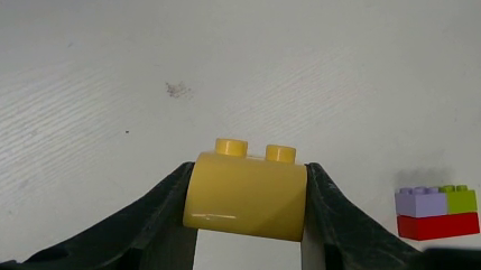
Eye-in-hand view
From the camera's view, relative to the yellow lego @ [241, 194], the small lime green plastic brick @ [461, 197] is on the right.
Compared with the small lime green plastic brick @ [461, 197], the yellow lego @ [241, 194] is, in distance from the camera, closer.
